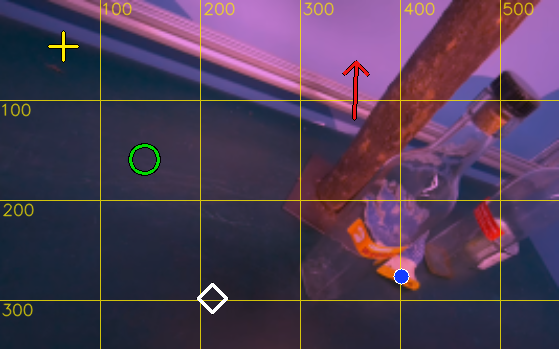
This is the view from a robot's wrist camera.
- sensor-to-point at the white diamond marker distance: 11.1in
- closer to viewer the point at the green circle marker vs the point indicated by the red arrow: the point at the green circle marker
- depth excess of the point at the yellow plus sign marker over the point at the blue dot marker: 2.6in
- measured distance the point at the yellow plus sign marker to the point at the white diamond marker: 15.5in
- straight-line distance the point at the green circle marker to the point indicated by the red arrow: 14.8in
